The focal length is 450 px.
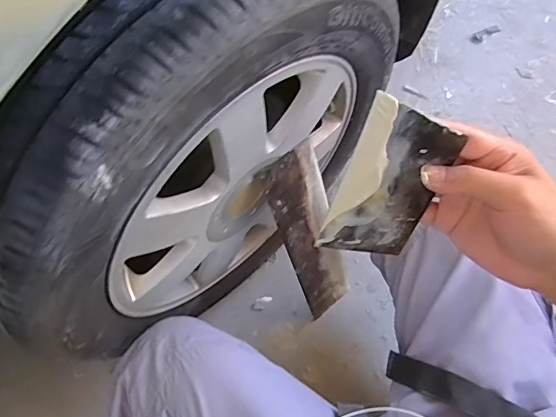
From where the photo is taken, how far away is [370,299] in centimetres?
80.5

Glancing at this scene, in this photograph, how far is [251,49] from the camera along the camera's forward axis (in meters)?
0.352

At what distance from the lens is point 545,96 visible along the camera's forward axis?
0.982 metres

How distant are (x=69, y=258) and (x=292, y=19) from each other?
0.265 meters

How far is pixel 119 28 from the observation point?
12.49 inches

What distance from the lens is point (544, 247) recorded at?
0.298 metres

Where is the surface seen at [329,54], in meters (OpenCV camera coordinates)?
(0.054, -0.162, 0.477)

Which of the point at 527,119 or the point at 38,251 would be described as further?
the point at 527,119

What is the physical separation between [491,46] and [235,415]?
94.8 centimetres

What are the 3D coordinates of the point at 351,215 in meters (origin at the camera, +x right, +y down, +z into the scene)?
(0.056, 0.006, 0.347)

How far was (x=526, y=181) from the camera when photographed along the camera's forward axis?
0.296m

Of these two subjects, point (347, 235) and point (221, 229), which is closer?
point (347, 235)

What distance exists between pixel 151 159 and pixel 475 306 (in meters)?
0.377

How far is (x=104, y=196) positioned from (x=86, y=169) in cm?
2.7

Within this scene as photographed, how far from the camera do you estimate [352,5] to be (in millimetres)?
425

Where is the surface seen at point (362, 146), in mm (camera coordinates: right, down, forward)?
(56, -42, 304)

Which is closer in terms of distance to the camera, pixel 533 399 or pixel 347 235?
pixel 347 235

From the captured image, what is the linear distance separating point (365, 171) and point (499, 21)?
3.108ft

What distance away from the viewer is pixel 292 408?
0.509 m

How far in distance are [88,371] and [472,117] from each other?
90.9 centimetres

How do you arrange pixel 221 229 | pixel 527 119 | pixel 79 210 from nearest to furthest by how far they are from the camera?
pixel 79 210
pixel 221 229
pixel 527 119

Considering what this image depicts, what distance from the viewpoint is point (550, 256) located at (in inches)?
11.83

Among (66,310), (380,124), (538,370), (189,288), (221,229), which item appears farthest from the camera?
(189,288)
